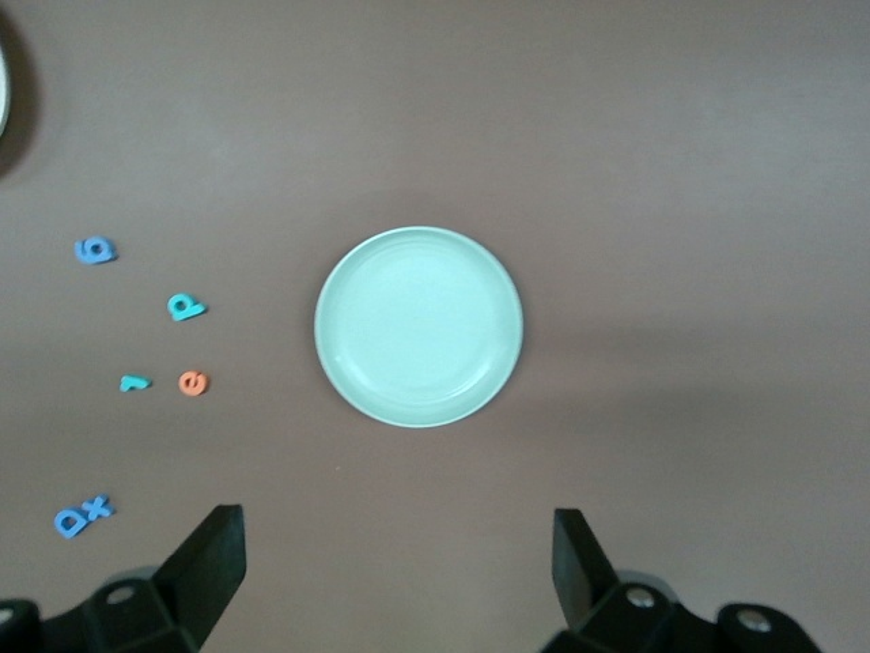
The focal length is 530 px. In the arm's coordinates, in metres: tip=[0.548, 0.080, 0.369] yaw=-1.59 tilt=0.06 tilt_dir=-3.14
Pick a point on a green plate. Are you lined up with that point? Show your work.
Green plate: pixel (419, 327)
Where the gripper would land: (423, 322)
Error right in the image ≈ -0.004 m
Error up in the image ≈ -0.004 m
Image right, in the arm's axes = (cos(yaw), sin(yaw)) = (cos(-1.59), sin(-1.59)) = (-0.019, -1.000)
Image up, in the arm's axes = (-sin(yaw), cos(yaw)) = (1.000, -0.019)
Move = error right × image right + error up × image up = -0.004 × (-0.019, -1.000) + (-0.004) × (1.000, -0.019) = (-0.004, 0.004) m
Target = tip + move = (0.548, 0.080) + (-0.004, 0.004) = (0.544, 0.084) m
Distance to move = √((-0.004)² + 0.004²) = 0.006 m
Lined up (within 0.02 m)? 0.006 < 0.02, so yes
